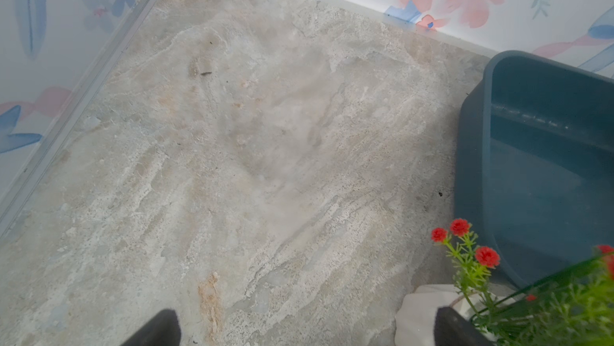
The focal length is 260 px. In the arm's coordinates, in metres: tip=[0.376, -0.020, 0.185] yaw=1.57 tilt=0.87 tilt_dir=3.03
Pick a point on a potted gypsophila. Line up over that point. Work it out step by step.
Potted gypsophila: at (581, 328)
Where the gripper would land: (285, 298)
Error right in the picture ≈ 0.127 m
Error up in the picture ≈ -0.007 m
Picture right, in the arm's axes = (cos(yaw), sin(yaw)) = (cos(1.57), sin(1.57)) = (0.001, 1.000)
Picture up, in the arm's axes = (-sin(yaw), cos(yaw)) = (-1.000, 0.001)
Move = error right × picture right + error up × picture up = 0.127 × (0.001, 1.000) + (-0.007) × (-1.000, 0.001) = (0.007, 0.127) m
Target = tip + move = (0.376, -0.020) + (0.007, 0.127) = (0.383, 0.107) m
Length of the move = √(0.007² + 0.127²) = 0.127 m
Lined up to begin with (within 0.02 m)? 0.127 ≥ 0.02, so no
